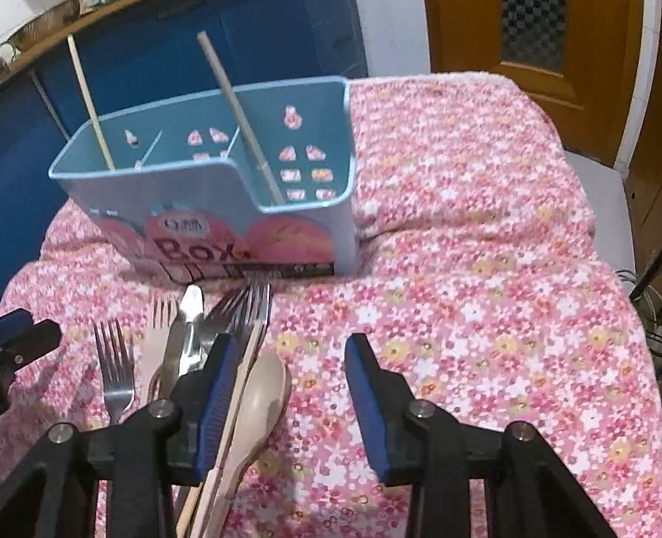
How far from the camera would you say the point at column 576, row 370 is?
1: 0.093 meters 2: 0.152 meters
2
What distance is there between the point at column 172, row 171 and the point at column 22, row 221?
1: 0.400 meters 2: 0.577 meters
2
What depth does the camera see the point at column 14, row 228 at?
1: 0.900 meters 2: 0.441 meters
2
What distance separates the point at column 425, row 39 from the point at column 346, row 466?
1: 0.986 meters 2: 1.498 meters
2
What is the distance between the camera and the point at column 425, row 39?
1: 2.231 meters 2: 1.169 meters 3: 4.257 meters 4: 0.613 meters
2
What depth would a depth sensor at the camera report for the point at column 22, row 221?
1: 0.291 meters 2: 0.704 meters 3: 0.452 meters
3
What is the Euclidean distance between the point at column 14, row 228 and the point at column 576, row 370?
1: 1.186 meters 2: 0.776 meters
2
